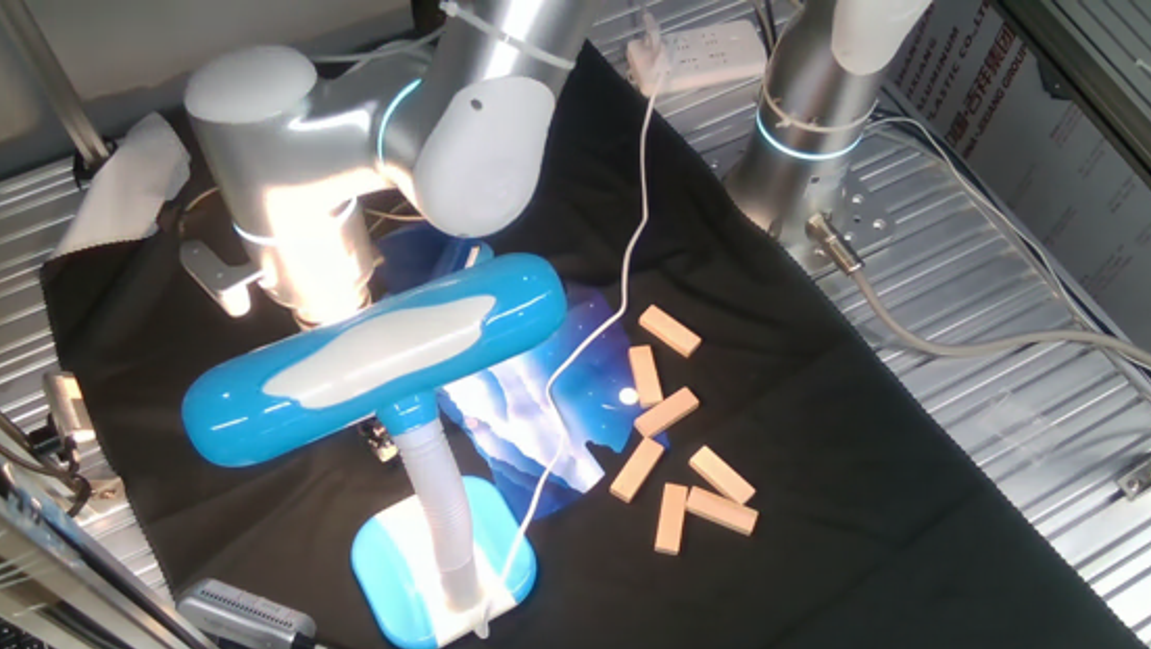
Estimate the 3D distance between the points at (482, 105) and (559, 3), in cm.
8.3
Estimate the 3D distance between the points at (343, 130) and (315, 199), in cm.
6.4
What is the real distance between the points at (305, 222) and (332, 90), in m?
0.107
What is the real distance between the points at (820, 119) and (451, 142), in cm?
53.3
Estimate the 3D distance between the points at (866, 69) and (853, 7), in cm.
10.3
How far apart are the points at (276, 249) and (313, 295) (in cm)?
4.9
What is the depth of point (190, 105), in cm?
67.2
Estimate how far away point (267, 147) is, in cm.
69.0
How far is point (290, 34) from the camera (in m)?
0.672
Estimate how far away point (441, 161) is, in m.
0.655
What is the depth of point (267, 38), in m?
0.660
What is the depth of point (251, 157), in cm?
69.3
